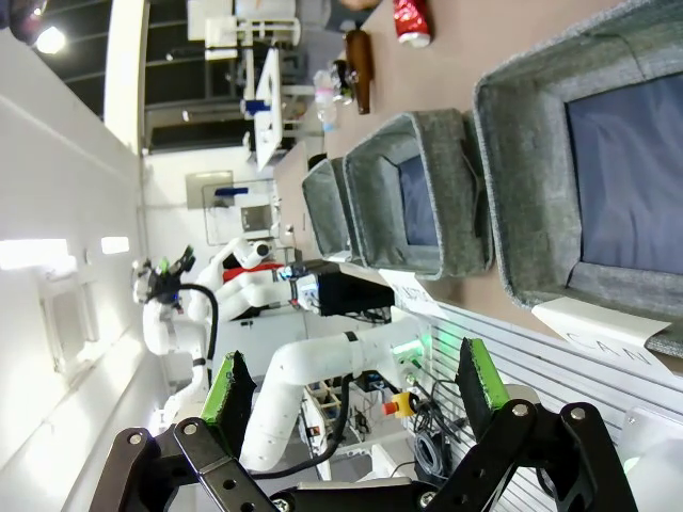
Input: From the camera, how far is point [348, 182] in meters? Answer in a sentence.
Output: Looking through the camera, point [348, 182] is about 0.71 m away.
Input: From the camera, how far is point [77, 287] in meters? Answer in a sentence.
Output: Looking through the camera, point [77, 287] is about 2.67 m away.
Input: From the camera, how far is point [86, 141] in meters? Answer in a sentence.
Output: Looking through the camera, point [86, 141] is about 3.17 m away.
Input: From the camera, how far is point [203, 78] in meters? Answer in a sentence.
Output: Looking through the camera, point [203, 78] is about 5.29 m away.
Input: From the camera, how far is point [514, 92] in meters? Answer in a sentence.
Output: Looking through the camera, point [514, 92] is about 0.33 m away.
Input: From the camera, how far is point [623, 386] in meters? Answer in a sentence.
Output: Looking through the camera, point [623, 386] is about 0.42 m away.
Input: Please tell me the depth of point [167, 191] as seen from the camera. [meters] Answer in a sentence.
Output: The camera is separated from point [167, 191] by 5.30 m.
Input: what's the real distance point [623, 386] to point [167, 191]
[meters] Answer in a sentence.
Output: In the real scene, point [623, 386] and point [167, 191] are separated by 5.84 m, point to point.
